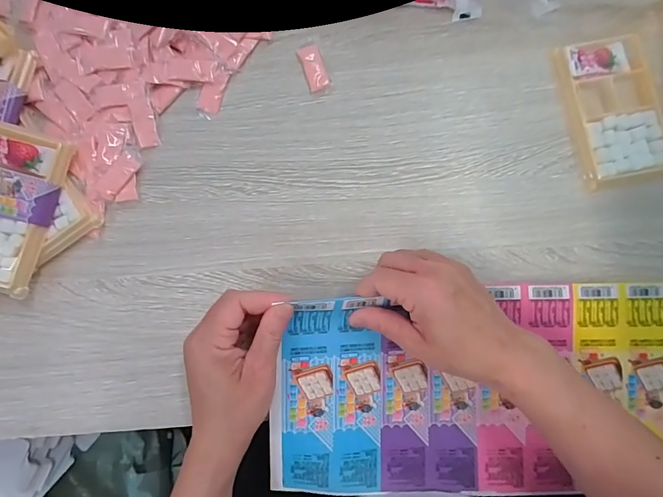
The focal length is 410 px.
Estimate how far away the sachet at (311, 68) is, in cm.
38.4
